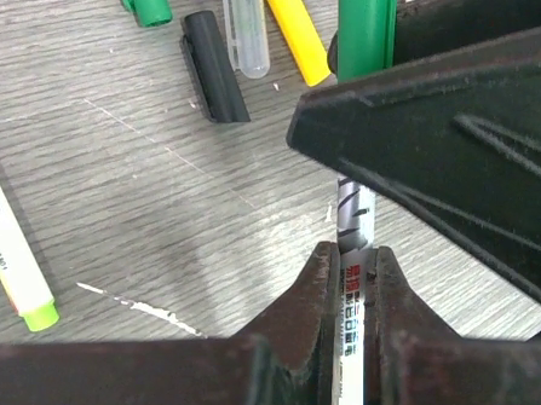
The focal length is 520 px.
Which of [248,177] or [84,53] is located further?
[248,177]

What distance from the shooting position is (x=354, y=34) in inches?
4.66

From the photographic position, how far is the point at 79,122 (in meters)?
0.185

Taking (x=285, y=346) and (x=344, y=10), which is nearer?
(x=285, y=346)

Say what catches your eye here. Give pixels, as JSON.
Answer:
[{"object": "marker pen", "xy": [354, 306]}]

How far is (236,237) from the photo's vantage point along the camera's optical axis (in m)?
0.208

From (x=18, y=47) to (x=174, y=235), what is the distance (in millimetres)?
78

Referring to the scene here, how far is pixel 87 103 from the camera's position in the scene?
0.186m

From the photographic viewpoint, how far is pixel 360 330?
4.80 inches

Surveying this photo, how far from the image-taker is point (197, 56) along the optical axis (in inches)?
7.50

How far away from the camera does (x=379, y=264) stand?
0.393ft

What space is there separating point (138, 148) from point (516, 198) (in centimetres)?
13.4

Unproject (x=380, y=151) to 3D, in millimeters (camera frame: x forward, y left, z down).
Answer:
(104, -23, -10)

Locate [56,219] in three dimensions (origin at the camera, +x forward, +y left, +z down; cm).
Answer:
(18.5, 6.9, 0.5)

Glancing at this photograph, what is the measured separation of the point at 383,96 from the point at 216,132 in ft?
0.375

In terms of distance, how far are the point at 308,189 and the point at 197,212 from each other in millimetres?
47

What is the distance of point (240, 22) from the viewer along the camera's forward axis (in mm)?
194

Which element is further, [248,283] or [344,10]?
[248,283]
